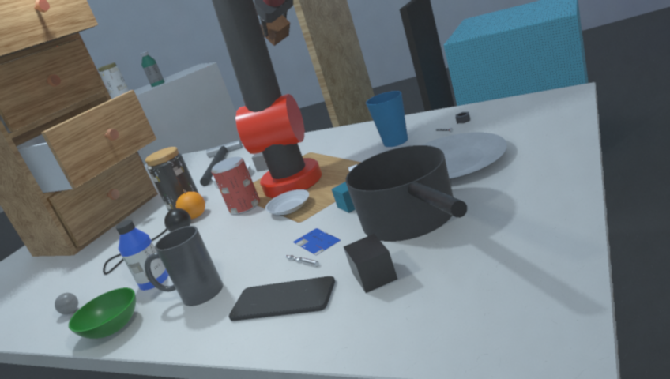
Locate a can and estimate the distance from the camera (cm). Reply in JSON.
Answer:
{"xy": [235, 185], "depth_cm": 113.8}

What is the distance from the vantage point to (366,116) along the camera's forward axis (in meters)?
2.642

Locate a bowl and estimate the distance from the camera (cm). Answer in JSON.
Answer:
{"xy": [287, 202], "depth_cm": 113.4}

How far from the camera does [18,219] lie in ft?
4.205

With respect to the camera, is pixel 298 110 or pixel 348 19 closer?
pixel 298 110

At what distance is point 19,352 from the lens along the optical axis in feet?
3.001

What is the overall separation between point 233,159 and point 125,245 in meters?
0.317

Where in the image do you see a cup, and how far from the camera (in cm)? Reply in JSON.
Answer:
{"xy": [389, 118], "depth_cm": 121.5}

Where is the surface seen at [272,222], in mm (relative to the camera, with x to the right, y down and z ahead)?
(-125, 66, 1077)

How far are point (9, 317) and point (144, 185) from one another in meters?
0.482

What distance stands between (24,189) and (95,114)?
23.5cm

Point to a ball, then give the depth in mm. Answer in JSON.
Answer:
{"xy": [177, 219], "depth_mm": 1141}

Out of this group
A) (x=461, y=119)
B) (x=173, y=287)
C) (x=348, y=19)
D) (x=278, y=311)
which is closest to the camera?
(x=278, y=311)

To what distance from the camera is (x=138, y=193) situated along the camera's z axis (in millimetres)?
1416

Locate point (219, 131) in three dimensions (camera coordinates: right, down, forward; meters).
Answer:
(-0.491, -0.247, 2.260)

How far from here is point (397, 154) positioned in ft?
3.175

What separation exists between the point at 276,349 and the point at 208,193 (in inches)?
28.78

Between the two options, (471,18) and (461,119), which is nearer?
(461,119)

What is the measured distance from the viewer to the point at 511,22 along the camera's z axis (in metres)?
2.241

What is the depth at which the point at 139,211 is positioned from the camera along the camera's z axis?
1404mm

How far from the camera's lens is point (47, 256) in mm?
1310
